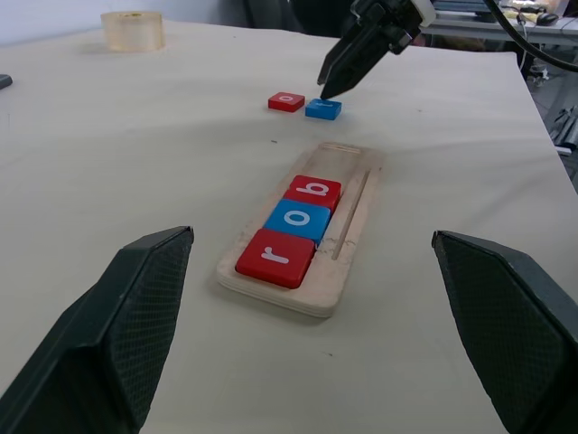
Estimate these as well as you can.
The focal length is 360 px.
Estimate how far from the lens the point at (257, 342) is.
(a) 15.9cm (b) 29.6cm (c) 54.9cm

(a)

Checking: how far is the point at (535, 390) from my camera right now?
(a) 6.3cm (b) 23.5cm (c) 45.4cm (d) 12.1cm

(a)

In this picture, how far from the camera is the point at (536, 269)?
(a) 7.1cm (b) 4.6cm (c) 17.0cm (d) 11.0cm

(a)

